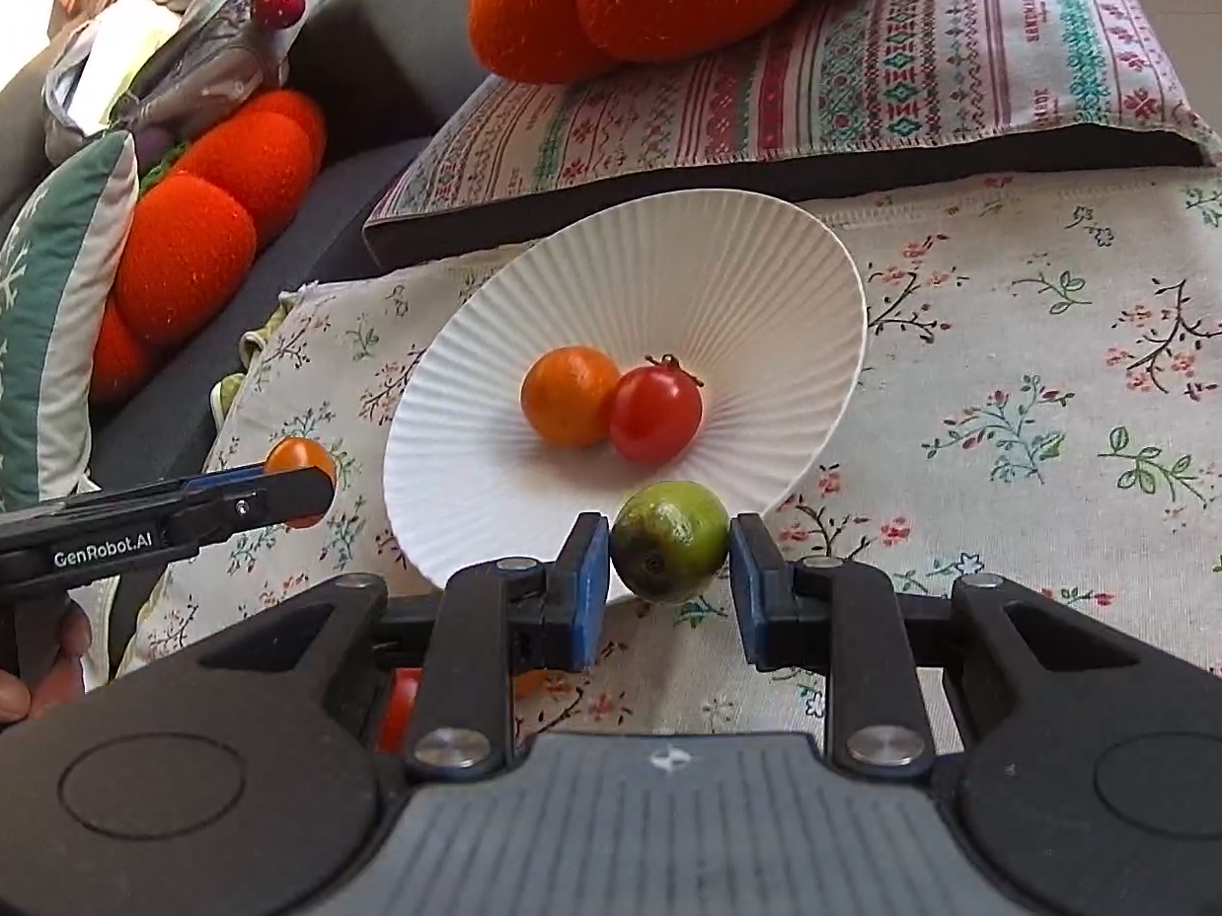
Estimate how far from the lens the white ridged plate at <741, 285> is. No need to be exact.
From the viewpoint of this photo, the white ridged plate at <741, 285> is 32 centimeters away.
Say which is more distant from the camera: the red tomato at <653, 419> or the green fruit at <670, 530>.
Comparing the red tomato at <653, 419> with the green fruit at <670, 530>, the object at greater depth is the red tomato.
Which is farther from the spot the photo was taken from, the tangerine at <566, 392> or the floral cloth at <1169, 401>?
In this photo, of the tangerine at <566, 392> and the floral cloth at <1169, 401>, the more distant one is the tangerine.
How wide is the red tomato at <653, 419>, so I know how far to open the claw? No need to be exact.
To fit around the red tomato at <653, 419>, the fingers should spread 4 centimeters.
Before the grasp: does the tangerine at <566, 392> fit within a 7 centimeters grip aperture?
Yes
